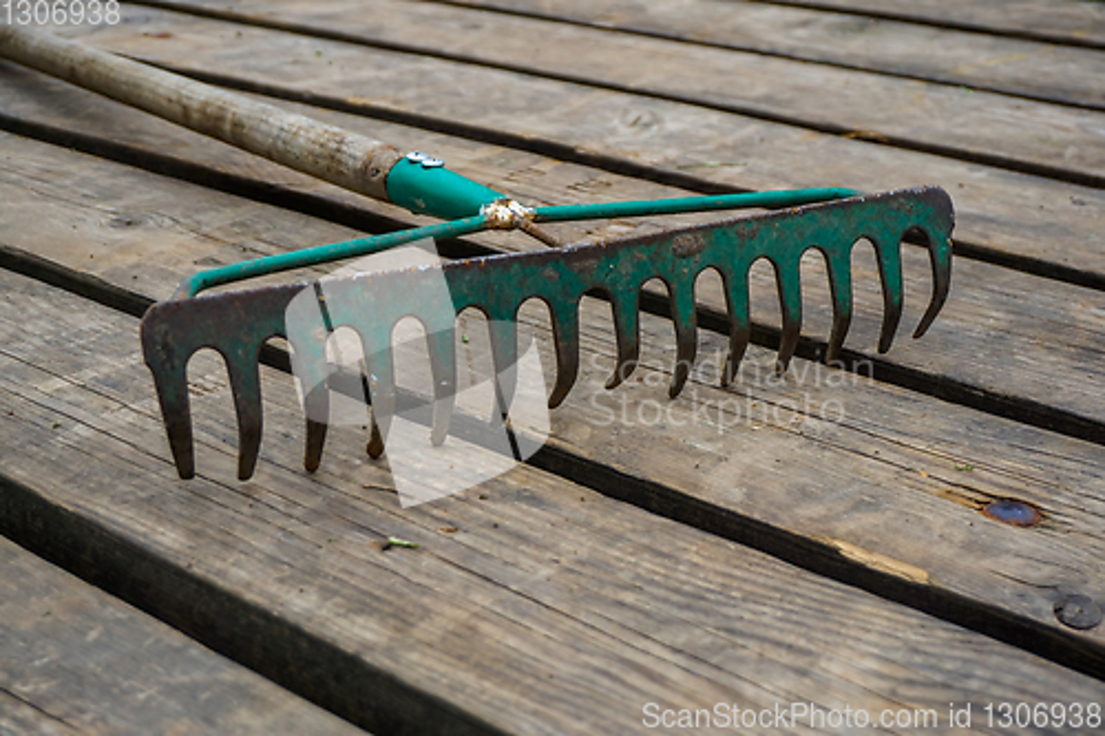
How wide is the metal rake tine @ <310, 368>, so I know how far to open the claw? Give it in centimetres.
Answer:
1.4 centimeters
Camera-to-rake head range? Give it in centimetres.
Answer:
70.2 centimeters
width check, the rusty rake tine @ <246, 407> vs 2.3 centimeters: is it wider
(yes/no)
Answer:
No
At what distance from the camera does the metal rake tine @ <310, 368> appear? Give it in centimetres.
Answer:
64.5 centimeters
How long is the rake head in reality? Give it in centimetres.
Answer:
34.9 centimeters
